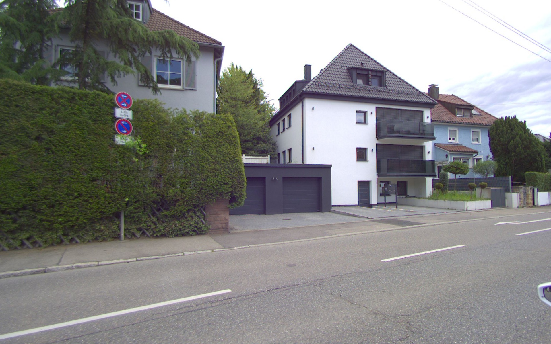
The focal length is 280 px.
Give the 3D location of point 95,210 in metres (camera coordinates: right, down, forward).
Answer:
(-4.42, 0.84, 6.87)

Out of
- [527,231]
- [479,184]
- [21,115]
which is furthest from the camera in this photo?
[479,184]

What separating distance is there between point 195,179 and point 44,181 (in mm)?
3325

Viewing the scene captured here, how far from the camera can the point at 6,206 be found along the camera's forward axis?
20.3ft

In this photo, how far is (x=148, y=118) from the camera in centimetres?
756

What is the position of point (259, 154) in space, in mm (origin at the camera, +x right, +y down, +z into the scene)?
(-1416, -1500, 21975)

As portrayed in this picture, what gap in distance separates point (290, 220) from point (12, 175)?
8.81 meters

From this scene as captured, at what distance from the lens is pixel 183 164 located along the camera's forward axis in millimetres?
7820

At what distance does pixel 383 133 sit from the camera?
19803mm

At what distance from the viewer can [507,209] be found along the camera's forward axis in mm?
15678

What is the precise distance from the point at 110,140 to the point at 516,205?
913 inches

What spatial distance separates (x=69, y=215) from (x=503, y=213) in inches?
712

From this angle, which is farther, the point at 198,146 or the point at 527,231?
the point at 527,231

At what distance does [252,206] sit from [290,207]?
2.22m

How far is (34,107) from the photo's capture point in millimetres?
6355

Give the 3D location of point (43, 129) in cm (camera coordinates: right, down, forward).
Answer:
(-531, -97, 640)

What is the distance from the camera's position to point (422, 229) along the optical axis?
30.9 feet

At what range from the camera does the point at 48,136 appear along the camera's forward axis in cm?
637

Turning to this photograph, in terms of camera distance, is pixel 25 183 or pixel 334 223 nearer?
pixel 25 183

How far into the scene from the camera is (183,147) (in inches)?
309

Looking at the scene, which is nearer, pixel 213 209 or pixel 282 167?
pixel 213 209

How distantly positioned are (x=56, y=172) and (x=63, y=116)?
4.13ft

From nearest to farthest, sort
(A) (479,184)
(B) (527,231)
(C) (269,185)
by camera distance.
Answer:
1. (B) (527,231)
2. (C) (269,185)
3. (A) (479,184)
